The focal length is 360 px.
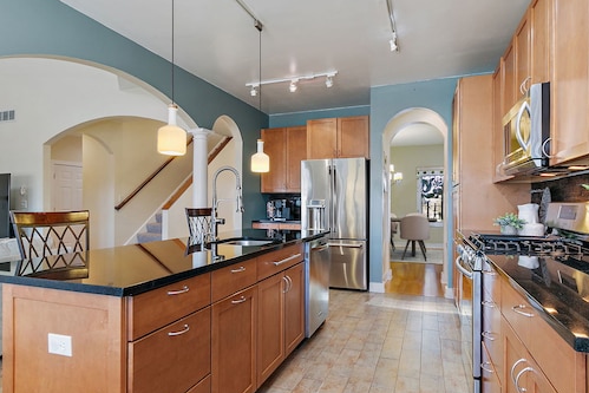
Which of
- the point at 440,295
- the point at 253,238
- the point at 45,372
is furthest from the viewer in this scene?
the point at 440,295

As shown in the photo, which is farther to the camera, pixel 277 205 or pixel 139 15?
pixel 277 205

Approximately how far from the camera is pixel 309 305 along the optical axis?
9.81ft

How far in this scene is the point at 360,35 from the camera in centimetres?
336

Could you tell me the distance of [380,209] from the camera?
4.78 meters

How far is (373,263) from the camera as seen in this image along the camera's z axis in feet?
15.8

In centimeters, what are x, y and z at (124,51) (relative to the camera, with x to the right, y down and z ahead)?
(-158, -134, 335)

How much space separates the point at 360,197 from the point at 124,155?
4.82 meters

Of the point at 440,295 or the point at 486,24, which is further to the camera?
the point at 440,295

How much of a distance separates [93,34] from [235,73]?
5.34 feet

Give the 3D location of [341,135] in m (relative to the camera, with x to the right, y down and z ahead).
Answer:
(0.68, -0.88, 5.19)

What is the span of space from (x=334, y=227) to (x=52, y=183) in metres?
4.88

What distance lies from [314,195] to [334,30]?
2.35 metres

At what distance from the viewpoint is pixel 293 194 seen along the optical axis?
243 inches

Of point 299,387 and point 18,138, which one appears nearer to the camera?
point 299,387

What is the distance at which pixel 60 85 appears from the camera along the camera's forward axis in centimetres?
542

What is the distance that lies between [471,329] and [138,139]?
6.75 metres

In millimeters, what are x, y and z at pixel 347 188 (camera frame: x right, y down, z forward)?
(729, -109, 4906)

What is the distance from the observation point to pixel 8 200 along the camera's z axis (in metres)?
5.26

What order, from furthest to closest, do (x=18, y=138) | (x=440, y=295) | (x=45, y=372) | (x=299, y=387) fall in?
(x=18, y=138) → (x=440, y=295) → (x=299, y=387) → (x=45, y=372)

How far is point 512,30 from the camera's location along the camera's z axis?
320 centimetres

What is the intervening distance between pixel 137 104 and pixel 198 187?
5.54ft

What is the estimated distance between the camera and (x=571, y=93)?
1.63 m
